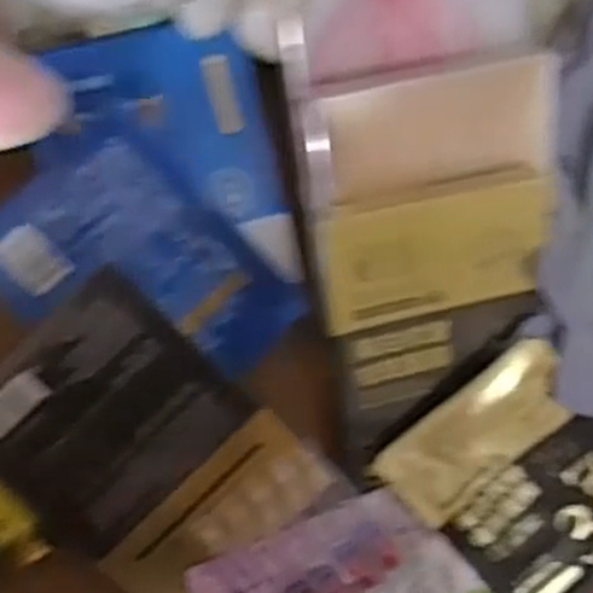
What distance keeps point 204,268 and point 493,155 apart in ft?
0.554

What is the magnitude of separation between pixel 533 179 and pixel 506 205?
2.0cm

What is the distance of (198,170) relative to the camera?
1.732ft

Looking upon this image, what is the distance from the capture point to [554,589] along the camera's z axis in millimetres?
572

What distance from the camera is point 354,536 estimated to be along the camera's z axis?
21.27 inches

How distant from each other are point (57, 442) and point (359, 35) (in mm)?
265

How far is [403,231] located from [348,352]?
0.235ft

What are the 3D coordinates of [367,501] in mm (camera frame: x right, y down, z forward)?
(42, 120, 545)

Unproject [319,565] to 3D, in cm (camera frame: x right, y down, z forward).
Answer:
(1.3, 15.5, 53.3)

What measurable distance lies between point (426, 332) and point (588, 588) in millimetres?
202

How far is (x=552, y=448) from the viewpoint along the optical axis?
561 millimetres

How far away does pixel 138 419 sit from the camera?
0.514m

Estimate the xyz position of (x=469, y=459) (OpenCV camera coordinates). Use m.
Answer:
(0.102, 0.096, 0.549)

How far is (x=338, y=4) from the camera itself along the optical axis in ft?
1.605

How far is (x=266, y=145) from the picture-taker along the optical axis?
0.540 m

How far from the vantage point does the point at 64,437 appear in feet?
1.660

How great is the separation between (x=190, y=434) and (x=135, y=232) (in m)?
0.113

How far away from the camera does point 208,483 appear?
1.733 feet
